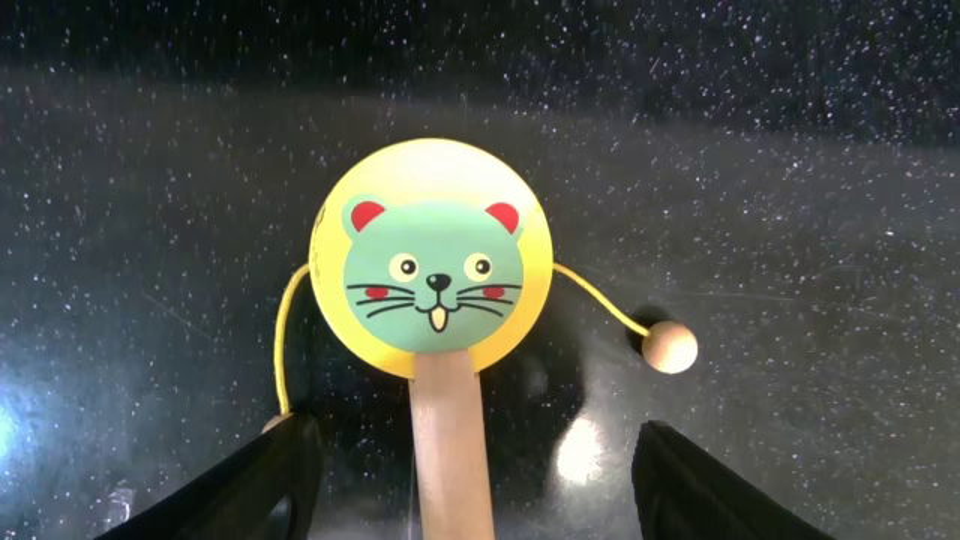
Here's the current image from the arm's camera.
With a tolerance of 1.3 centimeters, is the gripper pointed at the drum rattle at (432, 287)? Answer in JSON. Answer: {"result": false}
